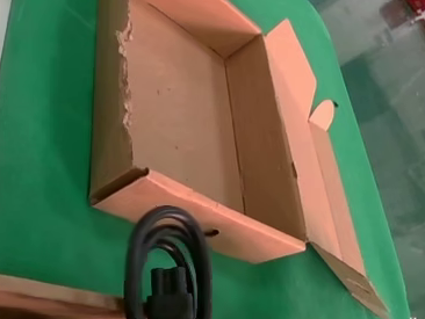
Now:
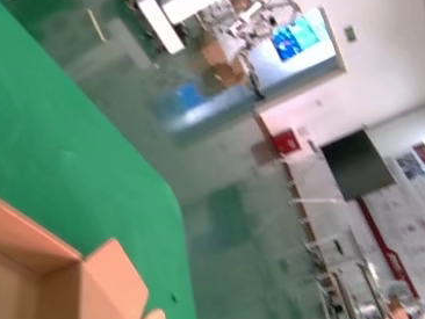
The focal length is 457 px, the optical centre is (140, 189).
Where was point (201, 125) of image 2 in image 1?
out of view
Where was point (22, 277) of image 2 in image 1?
[212, 57]
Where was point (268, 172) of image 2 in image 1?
[403, 34]
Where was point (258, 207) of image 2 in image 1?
[393, 73]
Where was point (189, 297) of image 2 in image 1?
[350, 106]
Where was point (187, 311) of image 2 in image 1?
[349, 117]
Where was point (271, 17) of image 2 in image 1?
out of view
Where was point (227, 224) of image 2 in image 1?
[359, 93]
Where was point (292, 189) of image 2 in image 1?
out of view
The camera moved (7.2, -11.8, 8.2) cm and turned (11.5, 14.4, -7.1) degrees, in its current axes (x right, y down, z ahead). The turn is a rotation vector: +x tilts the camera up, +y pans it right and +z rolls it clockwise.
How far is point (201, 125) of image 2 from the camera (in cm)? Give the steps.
In image 1: out of view, so can't triangulate
Depth by eye ≈ 426.8 cm
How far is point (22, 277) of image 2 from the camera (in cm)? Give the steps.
In image 1: (212, 57)
Lens distortion: small
Corrected for the turn = (212, 57) rotated by (-11.5, -14.4, 7.1) degrees = (105, 156)
Parallax in y = 156 - 277 = -121 px
Pixels from centre = 156 - 189 = -33 px
Depth = (focal length × move down - pixels from centre × move ahead) / parallax = (457 × (-11.8) - (-33) × 8.2) / (-121) = (-5392.6 - (-270.6)) / (-121) = -5122 / (-121) = 42.3 cm
